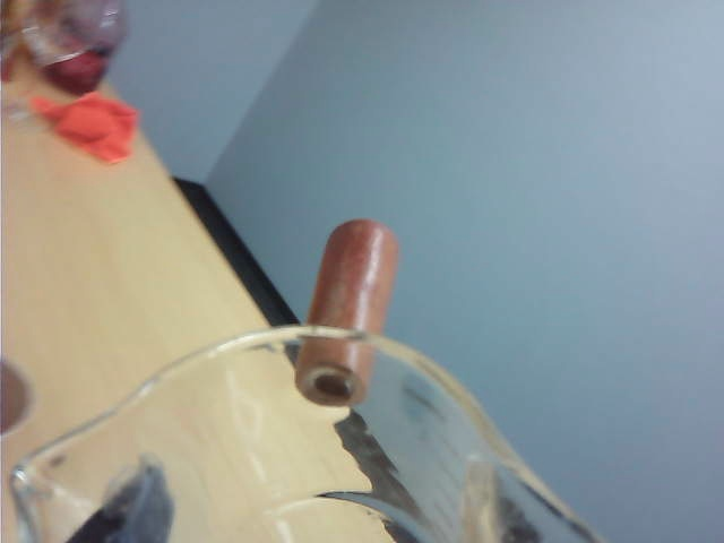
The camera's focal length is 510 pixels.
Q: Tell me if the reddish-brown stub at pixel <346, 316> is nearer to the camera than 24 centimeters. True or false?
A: true
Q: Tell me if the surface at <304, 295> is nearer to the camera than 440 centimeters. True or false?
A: true
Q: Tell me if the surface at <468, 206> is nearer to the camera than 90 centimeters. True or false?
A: false
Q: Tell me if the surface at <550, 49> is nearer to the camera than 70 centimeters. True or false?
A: false
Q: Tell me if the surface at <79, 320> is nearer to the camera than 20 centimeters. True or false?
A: false
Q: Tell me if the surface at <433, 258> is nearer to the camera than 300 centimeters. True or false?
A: true
